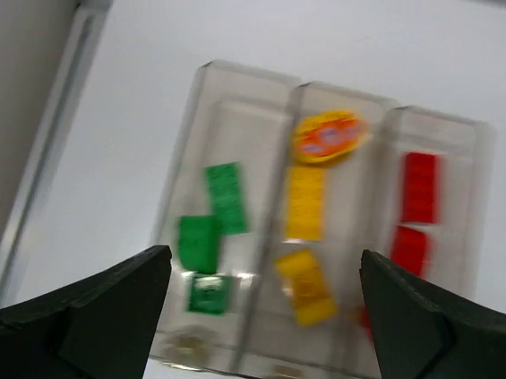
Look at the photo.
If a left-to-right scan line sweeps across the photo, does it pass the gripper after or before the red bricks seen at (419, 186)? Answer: before
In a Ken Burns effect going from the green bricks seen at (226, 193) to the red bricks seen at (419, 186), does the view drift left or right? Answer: right
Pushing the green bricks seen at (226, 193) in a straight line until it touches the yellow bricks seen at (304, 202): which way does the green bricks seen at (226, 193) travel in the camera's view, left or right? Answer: right
